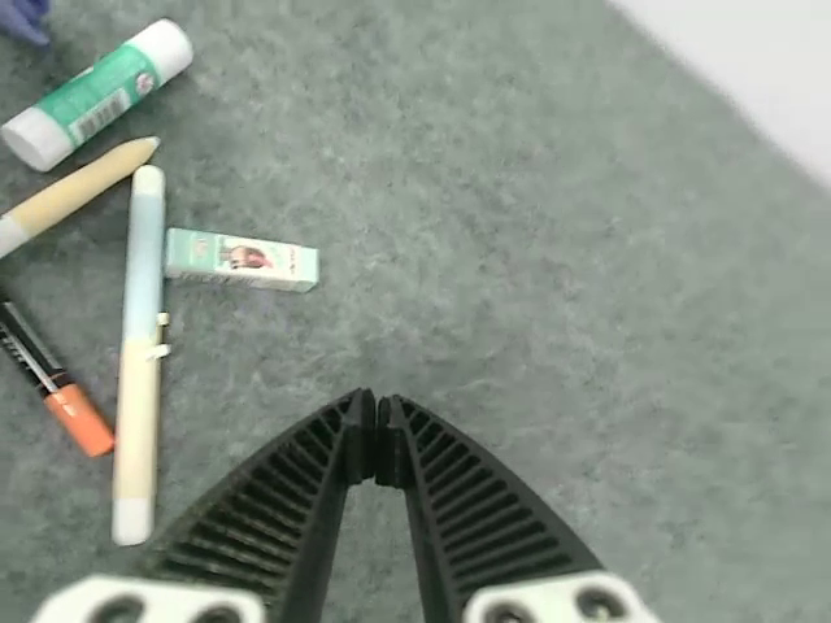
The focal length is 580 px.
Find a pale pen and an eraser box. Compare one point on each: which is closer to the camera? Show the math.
Pale pen: at (136, 352), depth ~ 20.7 cm
Eraser box: at (240, 260), depth ~ 22.8 cm
Comparison: 20.7 < 22.8
Closer to the camera: pale pen
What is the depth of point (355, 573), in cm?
22.8
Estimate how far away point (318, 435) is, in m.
0.12
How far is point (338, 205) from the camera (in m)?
0.27
